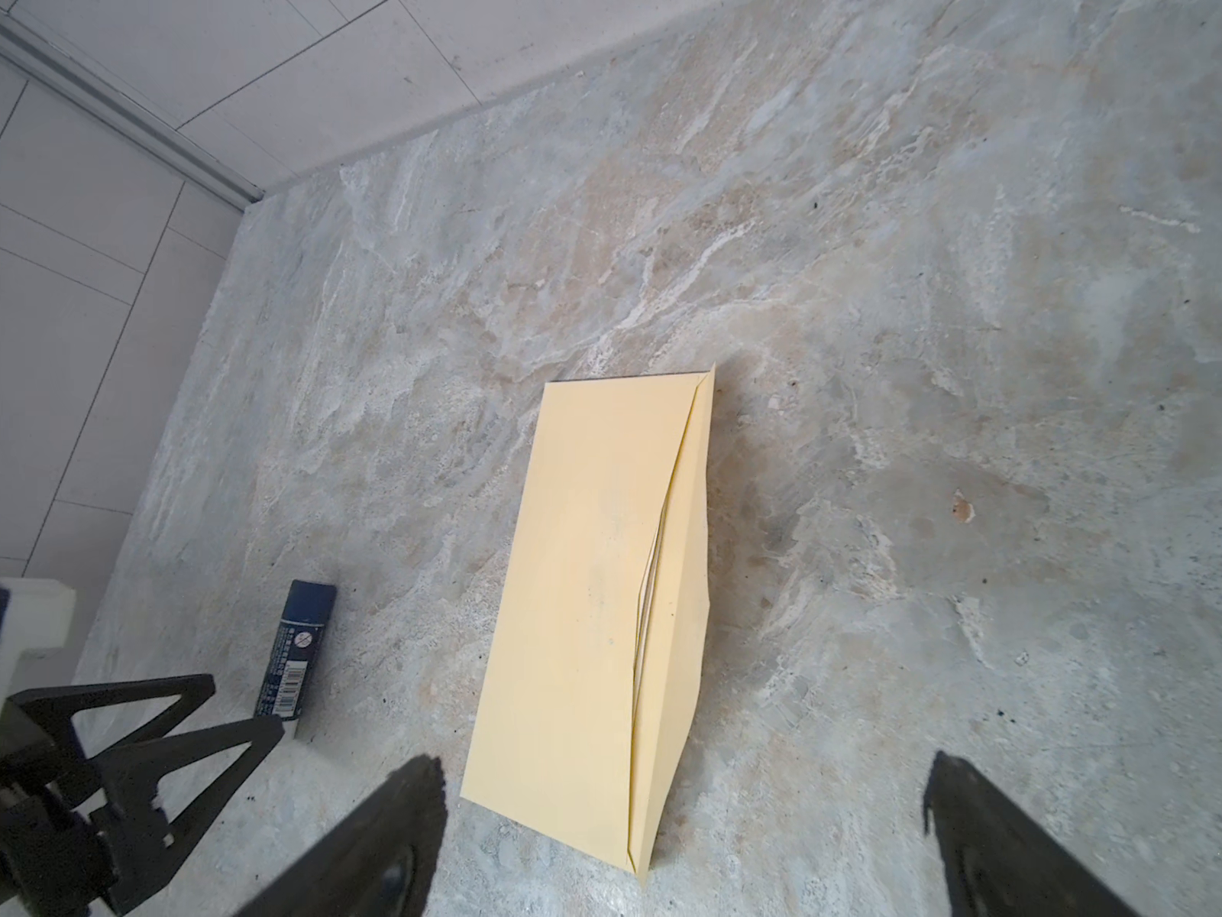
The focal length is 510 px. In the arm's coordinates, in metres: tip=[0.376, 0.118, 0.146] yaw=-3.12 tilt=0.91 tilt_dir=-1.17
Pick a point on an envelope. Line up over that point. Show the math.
Envelope: at (589, 692)
Going straight down, the gripper lands at: (821, 737)
Error right in the picture ≈ -0.110 m
Error up in the picture ≈ 0.017 m
Picture right, in the arm's axes = (cos(yaw), sin(yaw)) = (cos(-3.12), sin(-3.12)) = (-1.000, -0.022)
Picture up, in the arm's axes = (-sin(yaw), cos(yaw)) = (0.022, -1.000)
Move = error right × picture right + error up × picture up = -0.110 × (-1.000, -0.022) + 0.017 × (0.022, -1.000) = (0.110, -0.015) m
New position = tip + move = (0.376, 0.118) + (0.110, -0.015) = (0.486, 0.103) m
Length of the move = √(0.110² + (-0.015)²) = 0.111 m
Lined up already (within 0.02 m)? 0.111 ≥ 0.02, so no
